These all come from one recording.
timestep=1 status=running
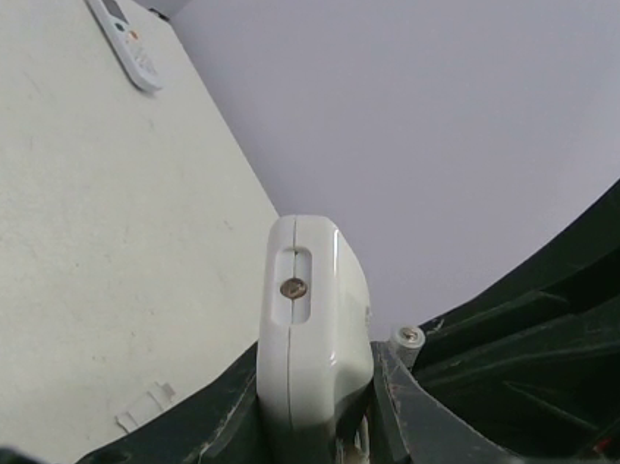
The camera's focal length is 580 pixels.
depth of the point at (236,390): 104 mm.
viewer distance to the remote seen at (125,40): 704 mm.
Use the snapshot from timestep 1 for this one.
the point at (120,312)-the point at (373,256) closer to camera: The point at (120,312).
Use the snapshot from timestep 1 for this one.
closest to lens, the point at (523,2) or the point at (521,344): The point at (521,344).
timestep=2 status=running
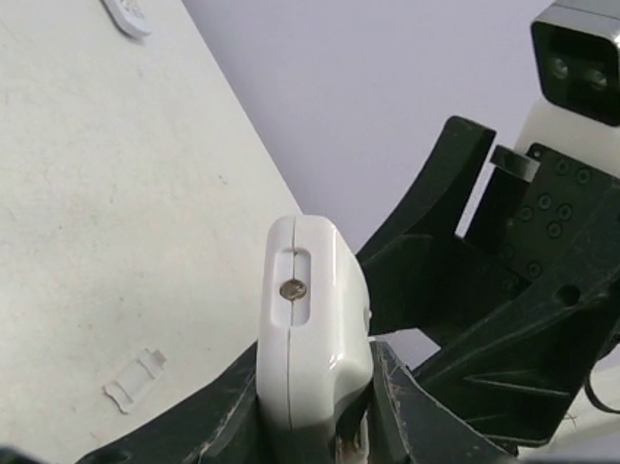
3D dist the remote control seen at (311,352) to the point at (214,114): 690 mm.
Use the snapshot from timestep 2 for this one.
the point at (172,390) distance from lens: 411 mm.
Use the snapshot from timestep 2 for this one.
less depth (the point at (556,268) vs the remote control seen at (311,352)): The remote control seen at (311,352).
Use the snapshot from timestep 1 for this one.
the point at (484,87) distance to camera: 810 mm.
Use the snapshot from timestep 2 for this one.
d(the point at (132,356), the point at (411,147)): 533 mm.
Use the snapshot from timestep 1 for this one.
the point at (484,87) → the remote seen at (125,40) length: 470 mm.
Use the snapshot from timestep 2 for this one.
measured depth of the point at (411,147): 814 mm.
